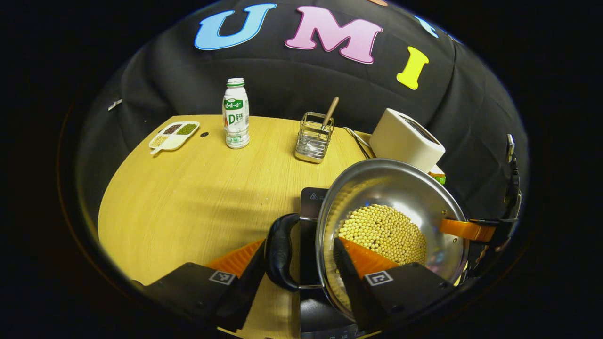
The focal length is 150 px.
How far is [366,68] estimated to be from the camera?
1.390 feet

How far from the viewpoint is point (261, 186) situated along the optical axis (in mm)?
294

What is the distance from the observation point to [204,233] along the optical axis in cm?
19.5

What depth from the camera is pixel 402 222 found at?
198mm

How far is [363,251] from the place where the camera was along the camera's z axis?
0.106 m

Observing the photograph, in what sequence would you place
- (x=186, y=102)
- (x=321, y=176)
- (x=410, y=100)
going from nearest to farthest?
(x=321, y=176) → (x=186, y=102) → (x=410, y=100)

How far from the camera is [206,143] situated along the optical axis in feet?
1.200

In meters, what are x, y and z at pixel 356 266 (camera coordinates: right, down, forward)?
(0.041, 0.078, 0.085)

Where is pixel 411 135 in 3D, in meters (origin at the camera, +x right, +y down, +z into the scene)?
(0.262, -0.099, 0.275)

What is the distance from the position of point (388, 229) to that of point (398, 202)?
0.064 metres

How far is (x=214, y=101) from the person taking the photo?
49.0cm

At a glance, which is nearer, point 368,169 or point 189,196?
point 368,169

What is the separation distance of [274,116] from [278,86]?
148mm

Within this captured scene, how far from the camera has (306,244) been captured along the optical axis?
0.560ft

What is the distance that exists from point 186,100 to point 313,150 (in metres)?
0.602

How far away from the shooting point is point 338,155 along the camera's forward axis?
1.349ft

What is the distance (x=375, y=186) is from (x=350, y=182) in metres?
0.062

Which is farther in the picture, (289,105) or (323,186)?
(289,105)

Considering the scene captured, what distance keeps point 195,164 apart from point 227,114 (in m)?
0.155

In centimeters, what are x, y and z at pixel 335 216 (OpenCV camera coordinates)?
(4.2, 6.2, 17.4)

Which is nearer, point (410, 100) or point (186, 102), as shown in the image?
point (186, 102)

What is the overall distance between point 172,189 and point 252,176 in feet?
0.633

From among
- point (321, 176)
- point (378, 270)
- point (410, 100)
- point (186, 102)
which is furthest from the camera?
point (410, 100)
